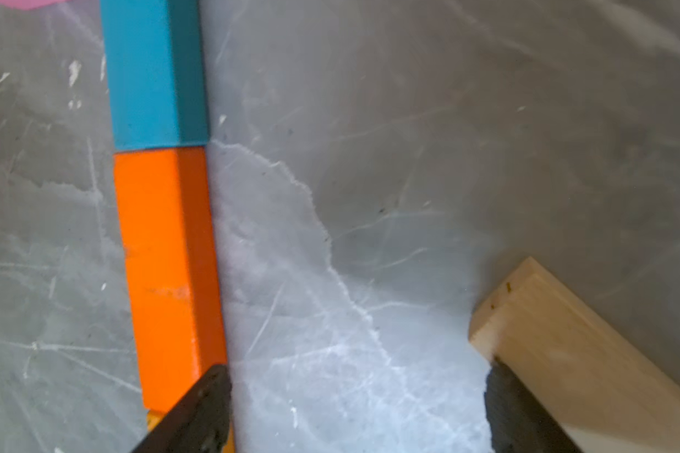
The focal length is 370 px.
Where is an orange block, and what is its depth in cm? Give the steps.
Position in the image: (160, 177)
Opposite edges: (127, 283), (217, 274)
Size in pixels = √((217 − 127)² + (283 − 274)²) = 90 px
True size ≈ 3.3 cm
Depth = focal length × true size / size in pixels = 370 × 3.3 / 90 = 13.6 cm
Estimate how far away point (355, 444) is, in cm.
12.7
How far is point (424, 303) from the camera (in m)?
0.115
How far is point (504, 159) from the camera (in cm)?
10.4
